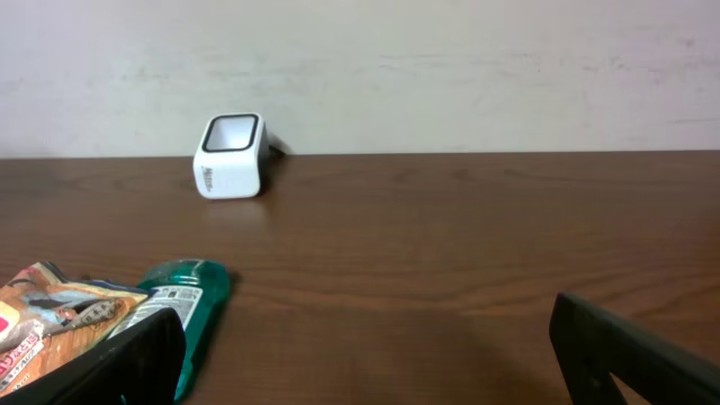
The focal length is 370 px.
1. Tell me whether the wipes packet is left or right of the end effector.
A) left B) right
A)
2. Find the depth of the wipes packet.
A) 104.9 cm B) 212.1 cm C) 25.6 cm D) 51.8 cm
C)
